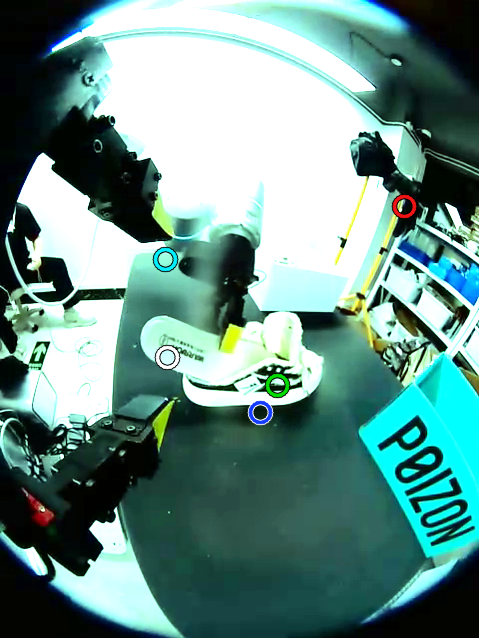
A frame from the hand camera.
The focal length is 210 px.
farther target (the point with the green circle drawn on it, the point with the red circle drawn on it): The point with the red circle drawn on it.
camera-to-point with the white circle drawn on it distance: 25.0 cm.
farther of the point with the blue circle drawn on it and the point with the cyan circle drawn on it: The point with the cyan circle drawn on it.
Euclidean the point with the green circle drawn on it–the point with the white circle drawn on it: 17.8 cm.
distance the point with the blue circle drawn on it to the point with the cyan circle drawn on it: 62.4 cm.
